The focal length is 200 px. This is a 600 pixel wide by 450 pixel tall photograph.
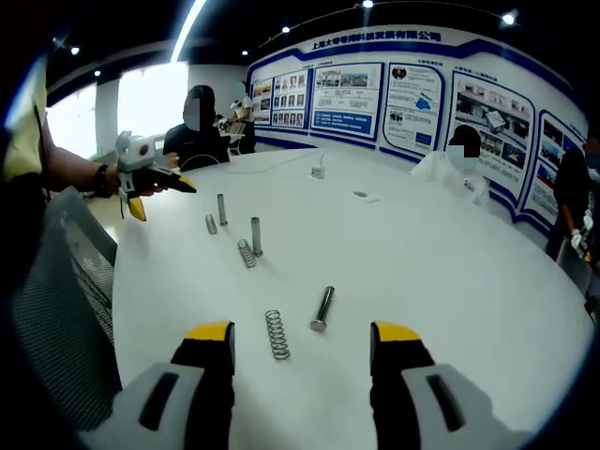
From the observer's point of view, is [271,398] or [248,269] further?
[248,269]

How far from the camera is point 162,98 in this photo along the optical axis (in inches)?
106.49

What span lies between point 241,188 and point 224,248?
0.27m

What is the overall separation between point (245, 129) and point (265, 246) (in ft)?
8.23

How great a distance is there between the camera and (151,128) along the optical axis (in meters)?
2.91

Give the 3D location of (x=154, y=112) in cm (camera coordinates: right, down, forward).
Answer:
(-321.5, -255.6, 275.3)

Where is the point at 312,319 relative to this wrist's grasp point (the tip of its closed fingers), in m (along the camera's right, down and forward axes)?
(0.006, 0.033, 0.073)

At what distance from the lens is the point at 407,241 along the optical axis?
34.6cm

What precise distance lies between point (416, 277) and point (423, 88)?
220.8 centimetres

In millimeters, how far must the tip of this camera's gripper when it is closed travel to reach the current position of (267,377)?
78

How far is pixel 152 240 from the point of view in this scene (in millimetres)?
286

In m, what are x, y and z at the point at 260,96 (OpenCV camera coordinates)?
(-0.969, -3.032, 3.598)

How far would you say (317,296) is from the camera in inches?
8.96

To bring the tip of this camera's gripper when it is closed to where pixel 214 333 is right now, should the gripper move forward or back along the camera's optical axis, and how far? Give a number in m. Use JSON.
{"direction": "back", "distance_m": 0.039}

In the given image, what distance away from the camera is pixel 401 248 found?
1.066 ft

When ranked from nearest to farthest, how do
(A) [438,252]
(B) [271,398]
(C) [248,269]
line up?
(B) [271,398] → (C) [248,269] → (A) [438,252]

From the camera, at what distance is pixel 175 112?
309.0 cm

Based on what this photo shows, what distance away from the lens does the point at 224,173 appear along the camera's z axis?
0.63 metres

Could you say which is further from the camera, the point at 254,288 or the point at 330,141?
the point at 330,141

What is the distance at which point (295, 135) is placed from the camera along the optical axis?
318.4cm

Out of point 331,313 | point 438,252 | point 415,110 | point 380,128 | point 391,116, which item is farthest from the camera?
point 380,128

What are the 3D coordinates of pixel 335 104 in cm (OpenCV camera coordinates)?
(44.4, -178.1, 233.8)

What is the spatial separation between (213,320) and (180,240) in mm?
181

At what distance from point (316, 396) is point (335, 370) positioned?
3.1cm

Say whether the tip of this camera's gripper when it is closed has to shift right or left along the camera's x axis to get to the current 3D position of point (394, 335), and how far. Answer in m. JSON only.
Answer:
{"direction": "right", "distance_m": 0.042}

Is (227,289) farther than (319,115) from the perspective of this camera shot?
No

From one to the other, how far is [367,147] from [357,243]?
2.32 m
